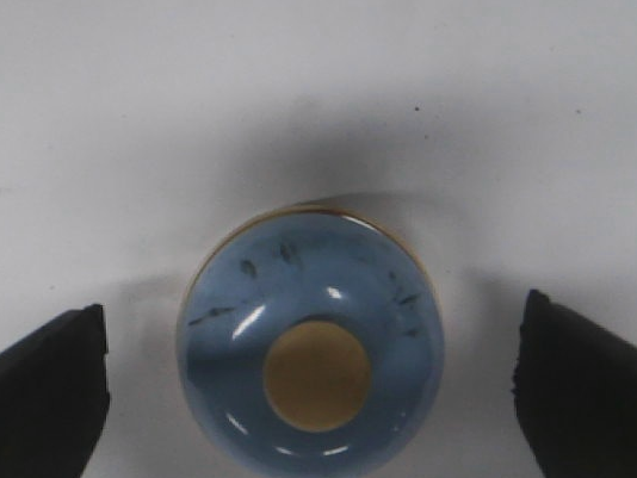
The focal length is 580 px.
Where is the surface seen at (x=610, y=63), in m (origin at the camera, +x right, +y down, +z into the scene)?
(0.078, -0.047, 0.157)

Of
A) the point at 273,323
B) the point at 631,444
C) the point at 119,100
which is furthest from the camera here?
the point at 119,100

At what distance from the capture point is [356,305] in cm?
11.5

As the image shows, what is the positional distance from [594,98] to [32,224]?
0.152 metres

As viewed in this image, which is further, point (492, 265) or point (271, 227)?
point (492, 265)

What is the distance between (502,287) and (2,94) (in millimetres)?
141

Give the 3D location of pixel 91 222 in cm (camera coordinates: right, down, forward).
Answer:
(-5.9, -0.4, 15.3)

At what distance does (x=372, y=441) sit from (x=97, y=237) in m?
0.087

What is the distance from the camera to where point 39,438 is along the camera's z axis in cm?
8.5

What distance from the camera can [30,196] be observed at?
152 millimetres

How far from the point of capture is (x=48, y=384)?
0.286 ft

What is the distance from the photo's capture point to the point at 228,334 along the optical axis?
11.6cm

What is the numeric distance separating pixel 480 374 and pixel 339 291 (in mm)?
63

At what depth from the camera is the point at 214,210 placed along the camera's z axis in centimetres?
15.4

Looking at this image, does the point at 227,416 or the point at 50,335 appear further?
the point at 227,416

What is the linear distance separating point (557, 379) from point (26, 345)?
81 millimetres

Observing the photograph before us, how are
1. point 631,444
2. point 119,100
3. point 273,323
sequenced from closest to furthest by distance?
1. point 631,444
2. point 273,323
3. point 119,100

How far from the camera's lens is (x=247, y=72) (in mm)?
154

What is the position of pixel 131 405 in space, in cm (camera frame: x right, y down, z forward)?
(-4.8, 4.3, 15.4)

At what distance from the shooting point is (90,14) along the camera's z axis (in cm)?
15.2

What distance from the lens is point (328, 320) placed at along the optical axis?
0.371 ft

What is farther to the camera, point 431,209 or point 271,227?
point 431,209

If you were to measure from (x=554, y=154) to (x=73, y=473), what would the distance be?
133mm
